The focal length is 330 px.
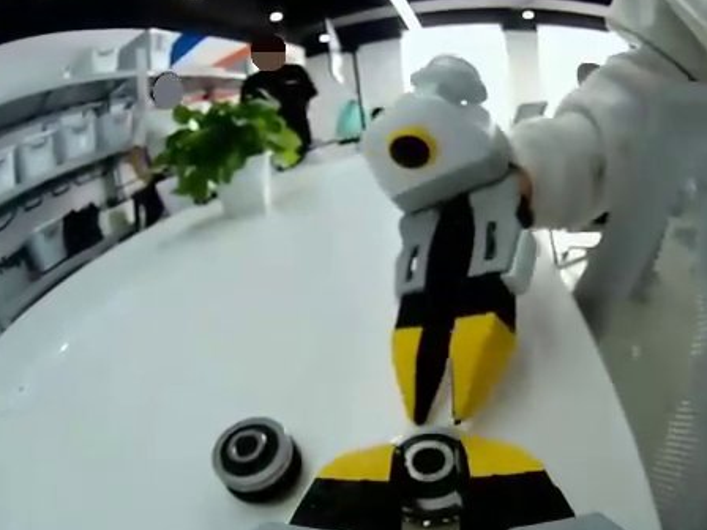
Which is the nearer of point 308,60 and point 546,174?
point 546,174

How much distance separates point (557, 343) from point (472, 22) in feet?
17.970

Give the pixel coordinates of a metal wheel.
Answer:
(430, 467)

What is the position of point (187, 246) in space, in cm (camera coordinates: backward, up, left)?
(-61.4, 4.1, 33.7)

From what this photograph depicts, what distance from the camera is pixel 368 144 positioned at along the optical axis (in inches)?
7.09

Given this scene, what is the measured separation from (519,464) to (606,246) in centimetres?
21.2

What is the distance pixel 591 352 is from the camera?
0.522 feet

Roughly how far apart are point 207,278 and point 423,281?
32.7cm

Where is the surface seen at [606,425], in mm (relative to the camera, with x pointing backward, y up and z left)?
(-112, -76, -117)

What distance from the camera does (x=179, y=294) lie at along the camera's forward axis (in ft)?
1.256

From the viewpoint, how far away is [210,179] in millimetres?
705

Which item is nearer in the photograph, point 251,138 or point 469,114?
point 469,114

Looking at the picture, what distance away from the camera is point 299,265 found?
0.382m

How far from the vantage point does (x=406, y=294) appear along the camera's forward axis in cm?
18.4

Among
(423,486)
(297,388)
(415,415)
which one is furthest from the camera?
(297,388)

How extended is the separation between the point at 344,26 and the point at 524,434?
5646mm

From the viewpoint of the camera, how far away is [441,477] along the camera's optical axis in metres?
0.101

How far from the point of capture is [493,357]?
13.2 cm
